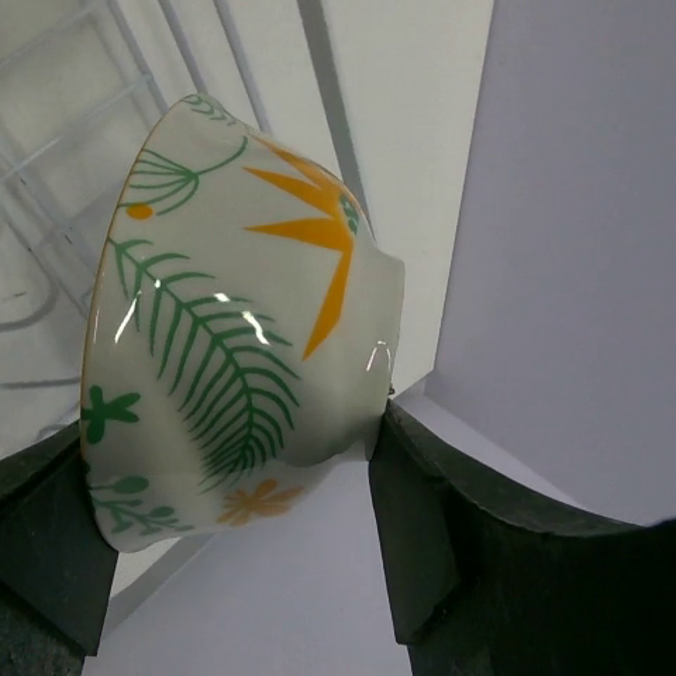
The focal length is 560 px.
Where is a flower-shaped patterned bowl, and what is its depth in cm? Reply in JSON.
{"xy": [248, 296], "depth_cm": 10.1}
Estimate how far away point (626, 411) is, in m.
0.401
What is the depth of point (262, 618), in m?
0.432
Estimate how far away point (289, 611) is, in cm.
43.5
